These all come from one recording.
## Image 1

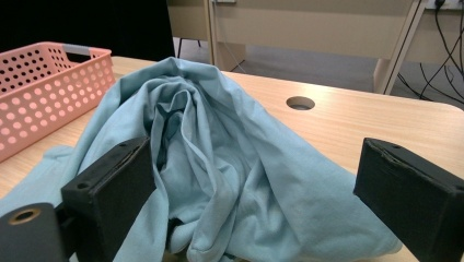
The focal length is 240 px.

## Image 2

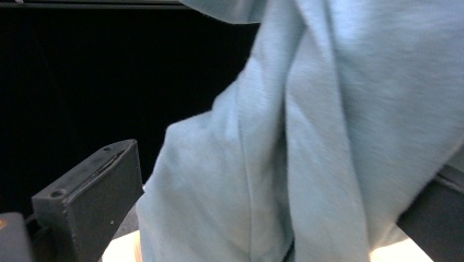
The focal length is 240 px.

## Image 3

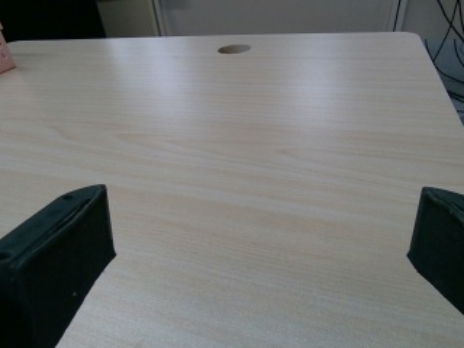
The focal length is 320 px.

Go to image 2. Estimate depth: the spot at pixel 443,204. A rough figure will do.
6 cm
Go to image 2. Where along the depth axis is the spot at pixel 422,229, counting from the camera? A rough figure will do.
7 cm
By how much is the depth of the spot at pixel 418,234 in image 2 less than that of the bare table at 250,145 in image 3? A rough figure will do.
18 cm
